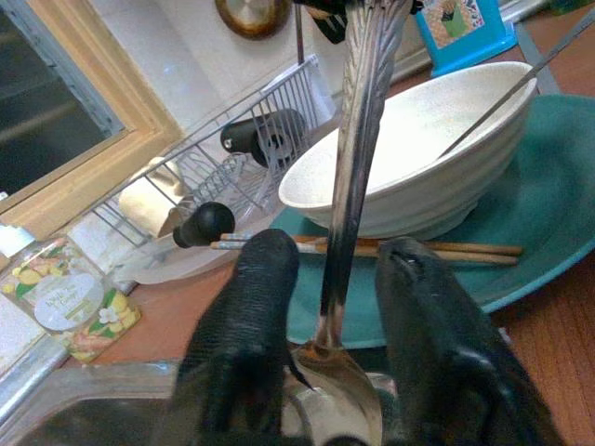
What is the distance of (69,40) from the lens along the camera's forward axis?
0.639 m

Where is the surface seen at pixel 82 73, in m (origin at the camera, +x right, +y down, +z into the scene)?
(-0.387, -0.268, 0.661)

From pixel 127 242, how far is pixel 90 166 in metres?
0.157

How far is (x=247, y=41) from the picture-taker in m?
0.738

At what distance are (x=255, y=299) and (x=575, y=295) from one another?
160 mm

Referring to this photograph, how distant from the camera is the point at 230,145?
24.22 inches

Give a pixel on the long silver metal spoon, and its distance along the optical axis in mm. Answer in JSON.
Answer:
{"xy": [358, 140], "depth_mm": 89}

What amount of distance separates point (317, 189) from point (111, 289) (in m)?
0.268

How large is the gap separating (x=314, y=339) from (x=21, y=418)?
0.401 meters

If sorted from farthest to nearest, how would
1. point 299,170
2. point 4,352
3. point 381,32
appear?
1. point 4,352
2. point 299,170
3. point 381,32

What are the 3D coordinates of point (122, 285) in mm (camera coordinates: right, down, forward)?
(-243, 85, 510)

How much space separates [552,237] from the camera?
175mm

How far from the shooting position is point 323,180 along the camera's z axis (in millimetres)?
295

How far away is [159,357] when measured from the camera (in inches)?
12.82

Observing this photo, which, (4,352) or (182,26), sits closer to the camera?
(4,352)

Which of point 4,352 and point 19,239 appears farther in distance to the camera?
point 4,352

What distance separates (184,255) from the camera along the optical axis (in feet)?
1.417

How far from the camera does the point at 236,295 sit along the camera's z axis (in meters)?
0.069
